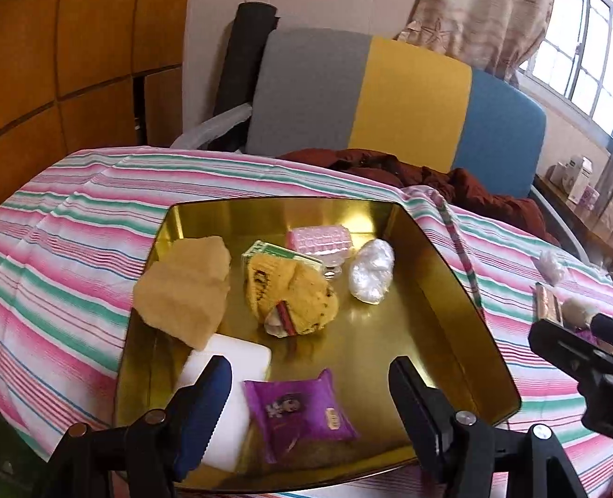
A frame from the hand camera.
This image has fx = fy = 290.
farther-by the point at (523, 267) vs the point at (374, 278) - 12.5 cm
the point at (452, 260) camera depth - 35.4 cm
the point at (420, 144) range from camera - 90.8 cm
